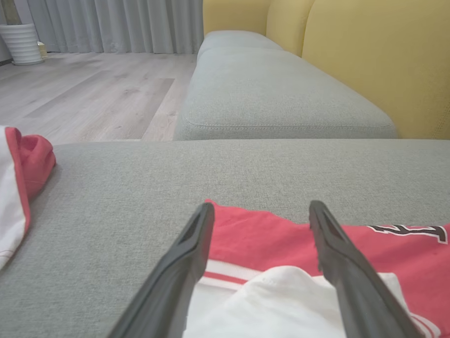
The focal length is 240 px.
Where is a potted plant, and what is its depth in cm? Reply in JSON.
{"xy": [17, 32], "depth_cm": 219.3}
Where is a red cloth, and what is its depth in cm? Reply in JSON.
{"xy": [0, 162], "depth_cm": 20.7}
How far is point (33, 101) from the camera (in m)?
1.499
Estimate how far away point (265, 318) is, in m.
0.135
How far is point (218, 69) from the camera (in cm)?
83.5
